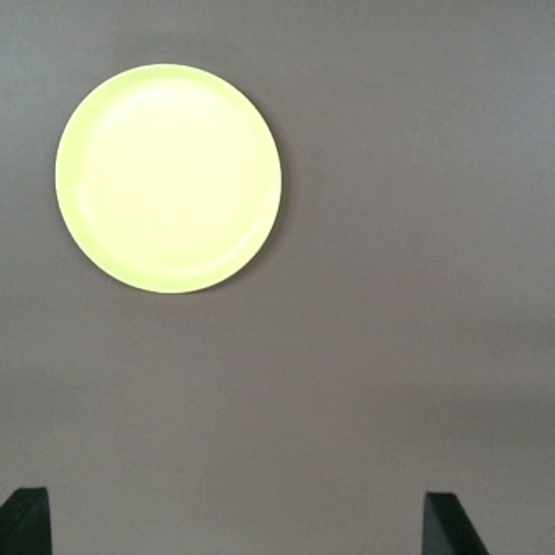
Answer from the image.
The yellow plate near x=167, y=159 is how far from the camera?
approx. 0.525 m

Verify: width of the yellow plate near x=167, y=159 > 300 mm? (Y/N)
N

